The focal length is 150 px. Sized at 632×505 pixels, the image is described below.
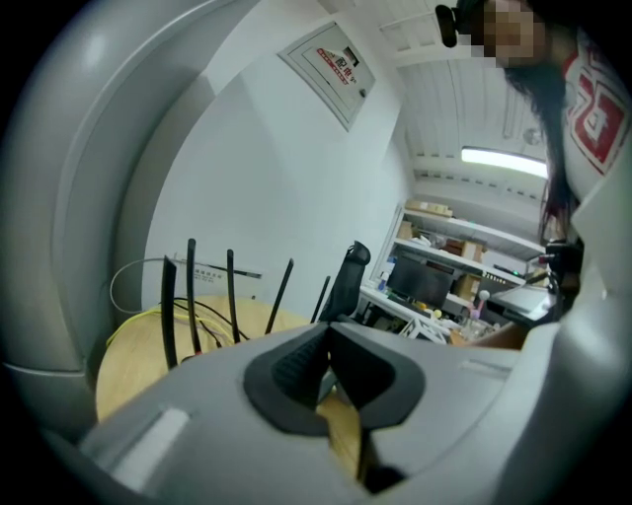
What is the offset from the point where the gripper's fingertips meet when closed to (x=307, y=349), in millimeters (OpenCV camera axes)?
(-15, 5, -32)

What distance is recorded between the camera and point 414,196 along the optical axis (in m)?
2.122

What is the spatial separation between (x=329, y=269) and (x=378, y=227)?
0.984 meters

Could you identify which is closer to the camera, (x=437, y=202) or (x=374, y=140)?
(x=374, y=140)

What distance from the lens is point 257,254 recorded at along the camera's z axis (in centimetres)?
51.7

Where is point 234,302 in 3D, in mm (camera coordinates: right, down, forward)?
(-143, 86, 222)

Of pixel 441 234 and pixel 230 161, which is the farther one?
pixel 441 234

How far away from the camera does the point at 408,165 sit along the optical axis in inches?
66.68

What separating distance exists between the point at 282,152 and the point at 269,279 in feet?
1.587

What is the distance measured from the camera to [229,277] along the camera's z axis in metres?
0.207

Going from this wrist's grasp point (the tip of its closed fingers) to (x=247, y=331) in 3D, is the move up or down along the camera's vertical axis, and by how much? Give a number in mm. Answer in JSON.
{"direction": "down", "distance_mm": 156}

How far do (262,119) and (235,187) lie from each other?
240 mm

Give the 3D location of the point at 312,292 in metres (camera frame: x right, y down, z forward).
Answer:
(-0.041, 0.225, 0.788)

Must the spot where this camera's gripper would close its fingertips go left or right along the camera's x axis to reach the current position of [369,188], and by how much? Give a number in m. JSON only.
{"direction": "right", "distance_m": 0.296}

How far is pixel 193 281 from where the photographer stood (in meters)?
0.154

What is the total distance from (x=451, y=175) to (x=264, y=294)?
280.3 centimetres

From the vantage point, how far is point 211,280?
1.361ft

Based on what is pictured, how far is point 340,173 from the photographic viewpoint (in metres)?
0.656

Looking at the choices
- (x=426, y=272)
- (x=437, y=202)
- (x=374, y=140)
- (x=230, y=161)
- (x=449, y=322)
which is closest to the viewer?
(x=230, y=161)

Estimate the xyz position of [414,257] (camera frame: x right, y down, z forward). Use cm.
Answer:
(129.8, 9.6, 186.3)

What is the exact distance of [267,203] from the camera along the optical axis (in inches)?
19.02

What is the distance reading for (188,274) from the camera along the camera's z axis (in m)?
0.148

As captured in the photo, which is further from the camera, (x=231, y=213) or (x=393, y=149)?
(x=393, y=149)

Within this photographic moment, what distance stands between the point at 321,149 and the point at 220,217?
467mm

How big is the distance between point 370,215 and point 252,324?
1299mm

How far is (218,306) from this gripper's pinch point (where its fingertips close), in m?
0.413

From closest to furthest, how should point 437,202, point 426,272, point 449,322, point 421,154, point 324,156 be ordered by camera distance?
1. point 324,156
2. point 449,322
3. point 426,272
4. point 421,154
5. point 437,202
